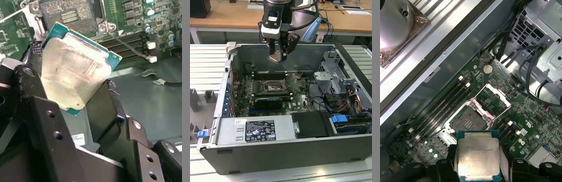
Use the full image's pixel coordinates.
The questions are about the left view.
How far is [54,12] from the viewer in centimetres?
28.2

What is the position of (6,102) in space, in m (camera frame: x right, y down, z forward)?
(-0.037, 0.005, 0.104)

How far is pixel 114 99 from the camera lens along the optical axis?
140 mm

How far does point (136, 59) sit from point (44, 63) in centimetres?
21.5

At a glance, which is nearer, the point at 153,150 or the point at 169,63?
the point at 153,150

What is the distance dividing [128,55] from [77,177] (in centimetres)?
27.8

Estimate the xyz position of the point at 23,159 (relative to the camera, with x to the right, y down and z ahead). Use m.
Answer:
(-0.020, 0.020, 0.070)

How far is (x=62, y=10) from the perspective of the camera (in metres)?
0.282

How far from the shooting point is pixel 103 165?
8.9 cm

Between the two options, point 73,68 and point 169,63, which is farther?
point 169,63

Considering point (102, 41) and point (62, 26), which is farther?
point (102, 41)

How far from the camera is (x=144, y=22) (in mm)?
308

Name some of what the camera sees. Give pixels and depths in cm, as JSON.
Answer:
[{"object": "cpu", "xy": [73, 75], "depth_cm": 14.7}]

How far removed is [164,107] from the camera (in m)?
0.279

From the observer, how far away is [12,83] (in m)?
0.106

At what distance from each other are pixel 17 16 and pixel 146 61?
17.6 cm

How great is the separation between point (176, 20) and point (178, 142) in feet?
0.506

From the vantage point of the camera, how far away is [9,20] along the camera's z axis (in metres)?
0.285
